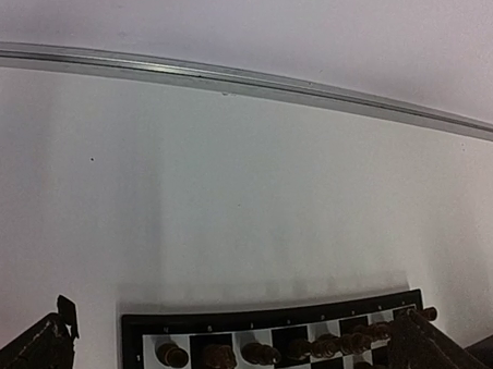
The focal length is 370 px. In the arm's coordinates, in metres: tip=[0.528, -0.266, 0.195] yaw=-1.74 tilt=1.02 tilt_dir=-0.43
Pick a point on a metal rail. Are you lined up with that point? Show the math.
Metal rail: pixel (221, 78)
Going straight down, the gripper lands at: (137, 339)
Gap right in the picture ~ 0.063 m
Gap up in the picture ~ 0.257 m
Picture right, in the arm's axes = (cos(yaw), sin(yaw)) = (cos(-1.74), sin(-1.74)) = (-0.168, -0.986)
Picture up, in the arm's axes = (-sin(yaw), cos(yaw)) = (0.986, -0.168)
Move = gap right * picture right + gap up * picture up = 0.063 * (-0.168, -0.986) + 0.257 * (0.986, -0.168) = (0.243, -0.105) m
New position = tip + move = (0.528, -0.266) + (0.243, -0.105) = (0.771, -0.371) m
Length of the move = sqrt(0.243**2 + (-0.105)**2) = 0.265 m
Lined up (within 0.02 m)? 0.265 >= 0.02, so no
